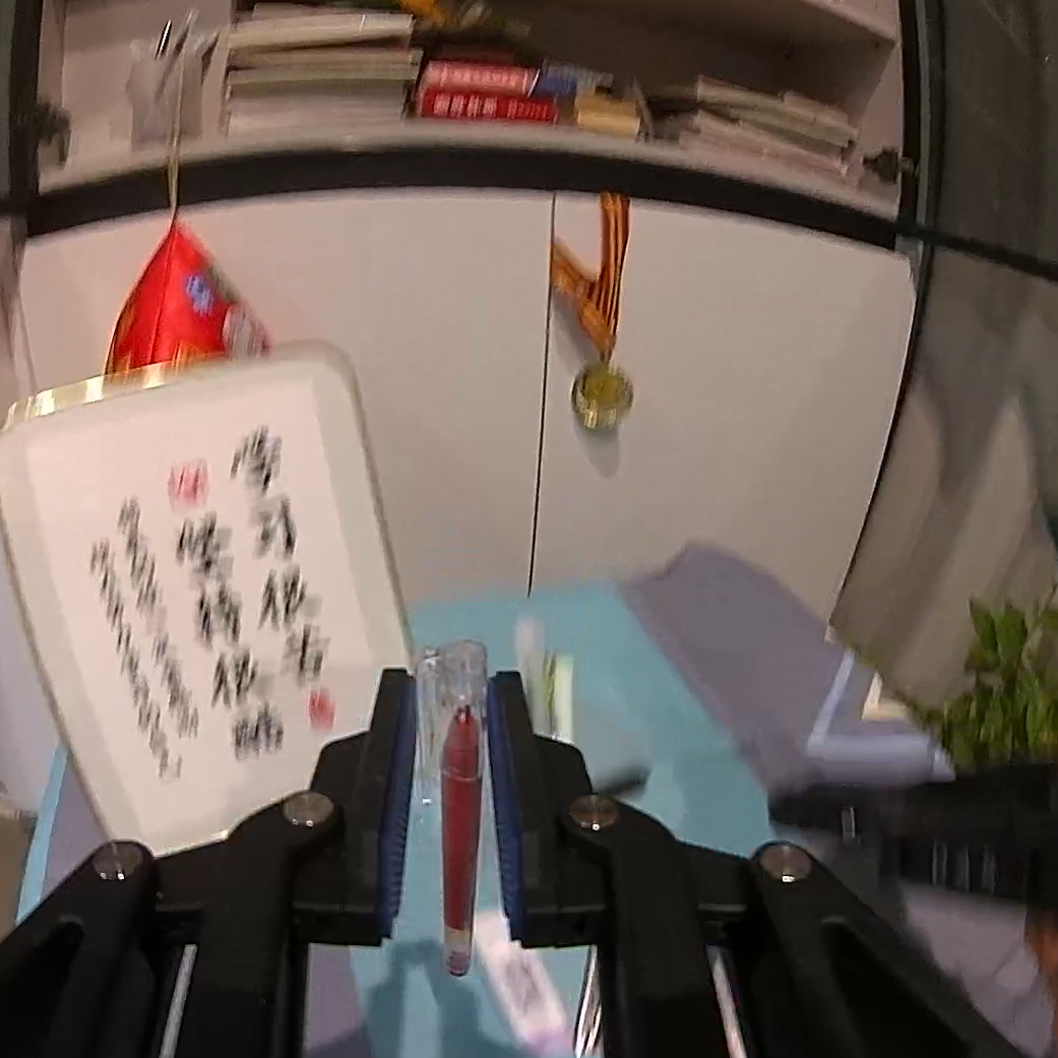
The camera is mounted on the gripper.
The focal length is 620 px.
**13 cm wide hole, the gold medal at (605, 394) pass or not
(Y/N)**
Y

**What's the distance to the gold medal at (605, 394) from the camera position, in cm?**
61.6

